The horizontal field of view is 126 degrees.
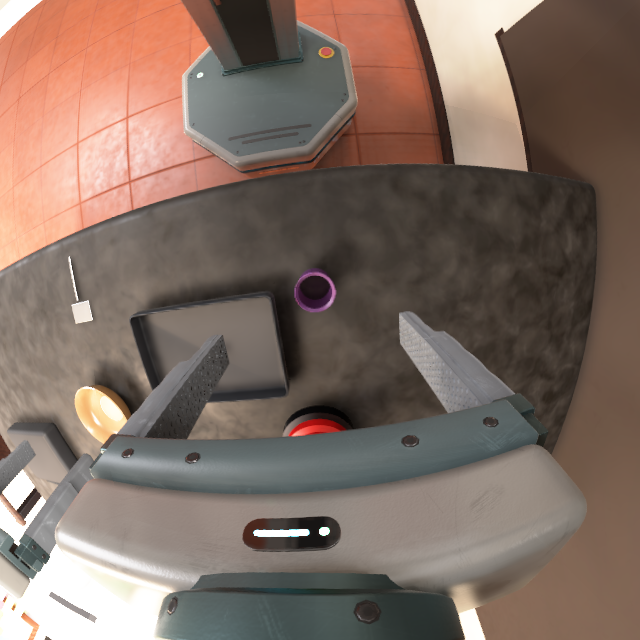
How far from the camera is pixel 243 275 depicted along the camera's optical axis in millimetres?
378

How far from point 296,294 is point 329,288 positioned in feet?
0.204

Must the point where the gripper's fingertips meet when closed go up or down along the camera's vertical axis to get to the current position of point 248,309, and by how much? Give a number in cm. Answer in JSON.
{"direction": "up", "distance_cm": 2.8}

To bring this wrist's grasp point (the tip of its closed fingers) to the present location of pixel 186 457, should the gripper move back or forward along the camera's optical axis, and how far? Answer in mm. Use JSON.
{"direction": "back", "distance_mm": 140}

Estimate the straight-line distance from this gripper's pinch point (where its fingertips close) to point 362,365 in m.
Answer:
0.232

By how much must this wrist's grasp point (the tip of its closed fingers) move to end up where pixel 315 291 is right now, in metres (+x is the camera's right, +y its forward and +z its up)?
(0.000, 0.176, 0.052)

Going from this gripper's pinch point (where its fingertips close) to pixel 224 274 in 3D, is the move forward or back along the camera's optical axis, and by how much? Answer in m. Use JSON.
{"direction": "forward", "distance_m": 0.169}

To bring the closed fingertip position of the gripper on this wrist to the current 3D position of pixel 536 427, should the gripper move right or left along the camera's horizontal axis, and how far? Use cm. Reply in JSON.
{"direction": "right", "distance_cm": 7.7}

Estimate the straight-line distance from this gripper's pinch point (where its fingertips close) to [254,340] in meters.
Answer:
0.209

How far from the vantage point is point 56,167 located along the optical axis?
88.8 cm

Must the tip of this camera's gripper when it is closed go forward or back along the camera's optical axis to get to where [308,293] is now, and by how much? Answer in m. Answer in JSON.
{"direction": "forward", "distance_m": 0.177}

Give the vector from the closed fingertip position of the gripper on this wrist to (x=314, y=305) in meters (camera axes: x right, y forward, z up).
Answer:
(-0.001, 0.151, 0.032)

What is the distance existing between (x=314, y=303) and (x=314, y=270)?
4.2 cm

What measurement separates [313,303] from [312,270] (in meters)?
0.042

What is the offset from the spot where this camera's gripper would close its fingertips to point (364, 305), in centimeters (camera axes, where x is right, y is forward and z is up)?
(6.7, 18.7, 3.4)

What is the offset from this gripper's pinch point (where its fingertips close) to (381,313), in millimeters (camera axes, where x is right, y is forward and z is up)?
(92, 191, 23)

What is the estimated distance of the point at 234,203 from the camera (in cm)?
34.8

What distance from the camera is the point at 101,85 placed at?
0.780 meters

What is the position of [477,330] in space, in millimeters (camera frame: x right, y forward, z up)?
(248, 411, -17)

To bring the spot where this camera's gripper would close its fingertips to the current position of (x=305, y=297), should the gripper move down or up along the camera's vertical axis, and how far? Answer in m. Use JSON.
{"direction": "up", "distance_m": 0.043}
